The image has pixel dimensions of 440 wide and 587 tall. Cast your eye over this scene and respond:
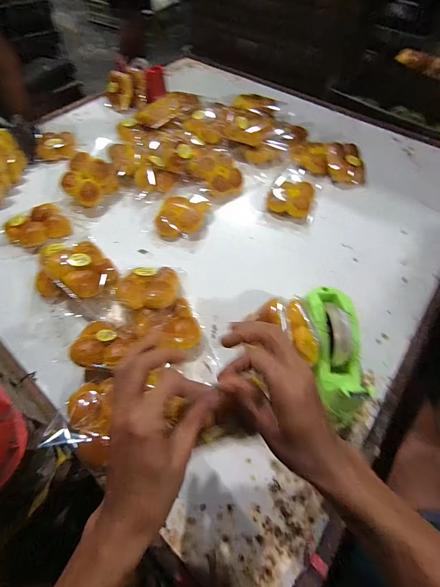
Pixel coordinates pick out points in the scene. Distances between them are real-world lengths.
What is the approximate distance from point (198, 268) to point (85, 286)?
23.1cm

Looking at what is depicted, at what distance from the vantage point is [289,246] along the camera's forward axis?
67.8 cm

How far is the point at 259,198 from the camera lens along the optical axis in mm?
725

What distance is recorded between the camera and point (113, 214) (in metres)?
0.672

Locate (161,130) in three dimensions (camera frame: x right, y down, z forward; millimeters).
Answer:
(-177, -492, 818)

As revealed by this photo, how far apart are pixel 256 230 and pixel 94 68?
2209 mm

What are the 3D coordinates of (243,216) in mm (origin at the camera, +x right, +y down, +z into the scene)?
(56, -191, 699)

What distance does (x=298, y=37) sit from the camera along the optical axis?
107.7 cm

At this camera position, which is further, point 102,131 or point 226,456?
point 102,131

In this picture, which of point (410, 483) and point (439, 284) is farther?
point (439, 284)

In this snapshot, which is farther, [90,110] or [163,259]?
[90,110]

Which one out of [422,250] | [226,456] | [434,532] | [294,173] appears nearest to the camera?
[434,532]

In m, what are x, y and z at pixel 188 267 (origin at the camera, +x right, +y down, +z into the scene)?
(-0.071, -0.059, 0.612)

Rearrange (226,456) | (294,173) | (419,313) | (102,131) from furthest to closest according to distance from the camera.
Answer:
(102,131) → (294,173) → (419,313) → (226,456)

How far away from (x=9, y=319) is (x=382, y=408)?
0.674 meters

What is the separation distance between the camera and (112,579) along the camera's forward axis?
201 millimetres

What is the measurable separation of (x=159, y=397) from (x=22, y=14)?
2500 mm

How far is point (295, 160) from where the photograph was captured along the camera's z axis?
2.611ft

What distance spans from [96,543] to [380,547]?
21.6 centimetres

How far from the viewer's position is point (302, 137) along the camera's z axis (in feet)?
2.855

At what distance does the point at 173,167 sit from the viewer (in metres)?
0.710

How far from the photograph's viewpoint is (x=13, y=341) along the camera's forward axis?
0.495m

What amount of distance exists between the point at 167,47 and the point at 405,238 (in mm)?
1630
